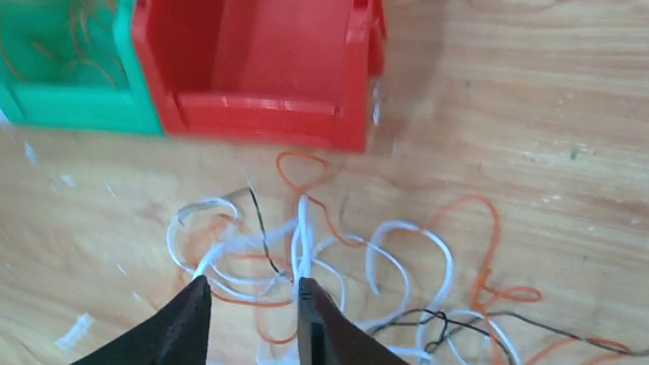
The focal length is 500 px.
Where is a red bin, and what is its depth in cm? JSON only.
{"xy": [261, 26], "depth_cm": 31.7}
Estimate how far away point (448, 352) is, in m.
0.267
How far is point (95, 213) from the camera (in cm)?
34.6
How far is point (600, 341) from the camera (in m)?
0.246
